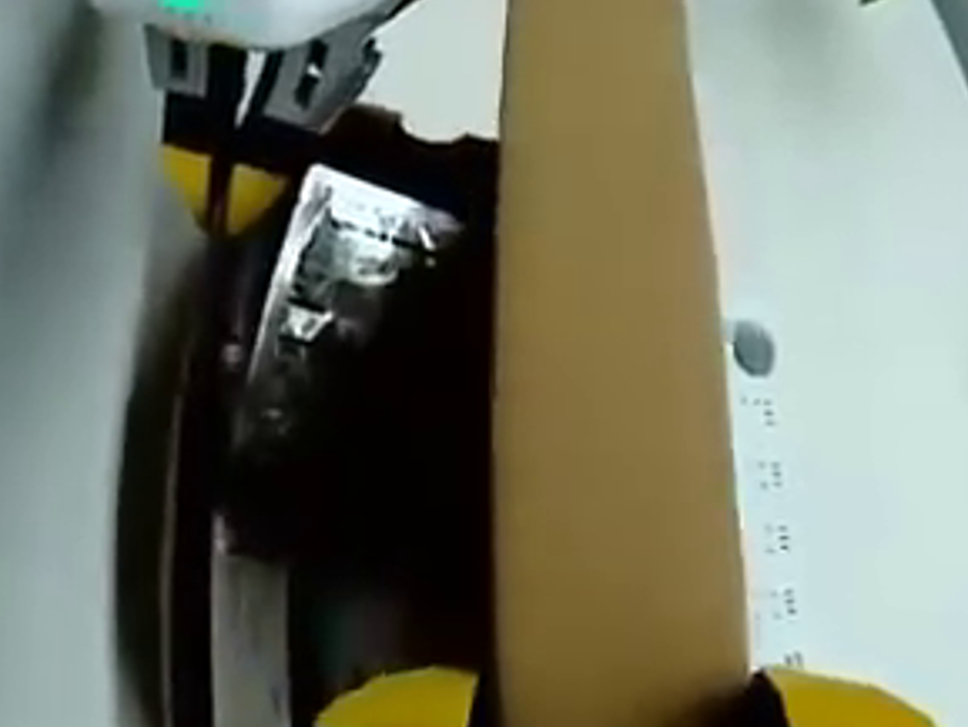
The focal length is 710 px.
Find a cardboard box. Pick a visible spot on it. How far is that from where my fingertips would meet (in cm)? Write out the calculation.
Where the fingertips would meet: pixel (652, 644), depth ≈ 12.8 cm
Cardboard box: pixel (617, 527), depth ≈ 11.0 cm
Forward = object depth − fingertip depth = 11.0 − 12.8 = -1.8 cm
Right of the fingertips ≈ -0.7 cm
Down from the fingertips ≈ -2.8 cm
Total distance = √(forward² + right² + down²) = √((-1.8)² + (-0.7)² + (-2.8)²) = 3.4 cm
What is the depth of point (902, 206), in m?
0.655
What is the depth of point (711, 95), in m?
0.535
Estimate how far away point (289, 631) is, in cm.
21.8
